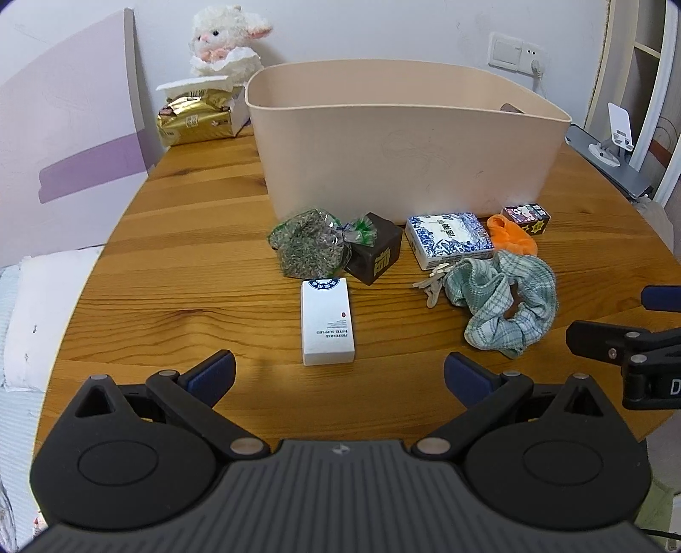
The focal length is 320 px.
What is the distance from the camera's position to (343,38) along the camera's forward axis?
51.0 centimetres

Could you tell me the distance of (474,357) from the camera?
0.190 metres

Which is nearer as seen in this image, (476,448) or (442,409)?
(476,448)

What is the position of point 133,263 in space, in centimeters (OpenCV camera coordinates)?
(-19.8, -1.2, 25.4)

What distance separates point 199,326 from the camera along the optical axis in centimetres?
20.9

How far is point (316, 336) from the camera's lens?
0.187 metres

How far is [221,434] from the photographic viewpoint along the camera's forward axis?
0.063 metres

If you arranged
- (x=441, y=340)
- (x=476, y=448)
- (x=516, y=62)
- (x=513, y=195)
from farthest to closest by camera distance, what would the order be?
(x=516, y=62) > (x=513, y=195) > (x=441, y=340) > (x=476, y=448)

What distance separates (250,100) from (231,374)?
21.5cm

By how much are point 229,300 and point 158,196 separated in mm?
209

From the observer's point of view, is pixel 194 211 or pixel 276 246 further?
pixel 194 211

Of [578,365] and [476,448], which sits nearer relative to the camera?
[476,448]

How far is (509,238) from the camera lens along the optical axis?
0.238 meters

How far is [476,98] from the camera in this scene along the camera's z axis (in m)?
0.341

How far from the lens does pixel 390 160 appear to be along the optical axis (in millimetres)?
208

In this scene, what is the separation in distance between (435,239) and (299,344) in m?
0.126

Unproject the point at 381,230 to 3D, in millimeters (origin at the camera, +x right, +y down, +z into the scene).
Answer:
(29, -33, 226)

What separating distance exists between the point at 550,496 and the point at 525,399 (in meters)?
0.046

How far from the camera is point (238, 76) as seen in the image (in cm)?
43.9

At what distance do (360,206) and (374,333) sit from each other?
9.8 centimetres

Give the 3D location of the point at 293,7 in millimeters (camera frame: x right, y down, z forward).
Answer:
(-95, -528, 447)

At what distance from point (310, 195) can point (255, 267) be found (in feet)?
0.235

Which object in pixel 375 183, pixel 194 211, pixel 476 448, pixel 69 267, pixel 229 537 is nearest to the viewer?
pixel 229 537
